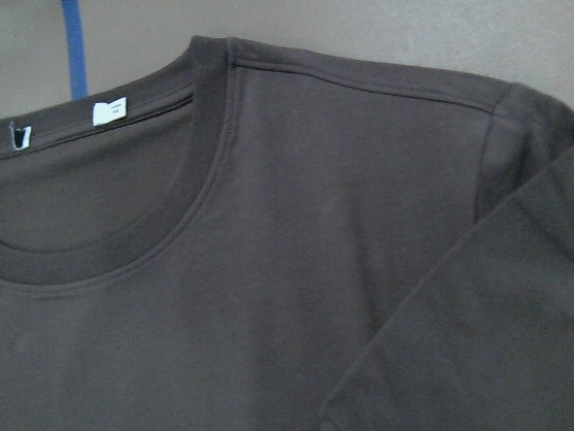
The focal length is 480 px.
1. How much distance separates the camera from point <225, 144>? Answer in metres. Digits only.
0.239
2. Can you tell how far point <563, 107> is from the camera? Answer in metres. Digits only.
0.206
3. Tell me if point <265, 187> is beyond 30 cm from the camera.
No
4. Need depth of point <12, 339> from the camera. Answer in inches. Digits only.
9.7
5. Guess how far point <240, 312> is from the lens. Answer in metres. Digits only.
0.222
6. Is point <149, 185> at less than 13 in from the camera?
Yes
